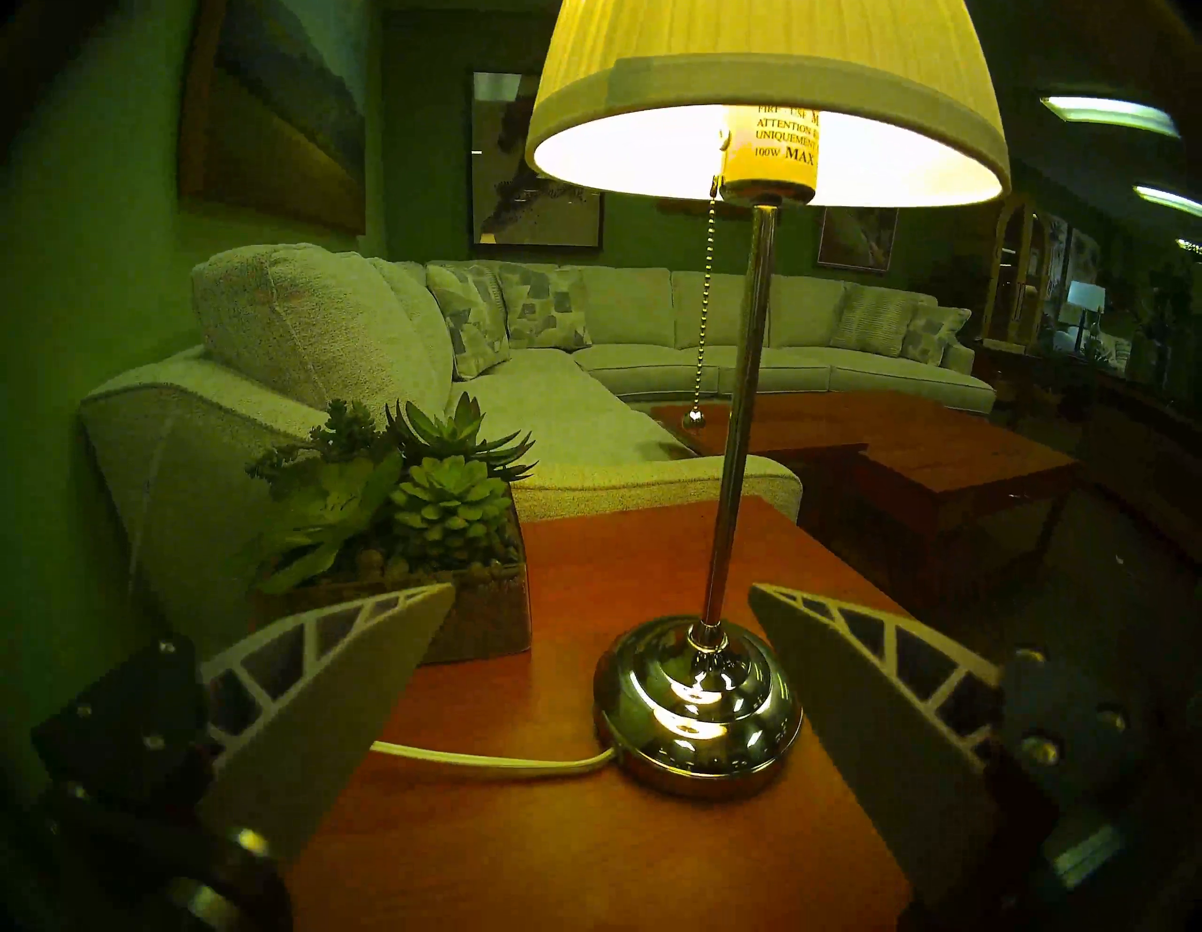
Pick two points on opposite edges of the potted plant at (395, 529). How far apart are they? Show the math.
Real size ≈ 20.0 cm
Endpoints: (257, 535), (519, 525)
Size in the image = √((519 − 257)² + (535 − 525)²) = 262 px
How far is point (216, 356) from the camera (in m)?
0.50
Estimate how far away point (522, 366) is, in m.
1.81
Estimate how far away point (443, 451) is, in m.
0.36
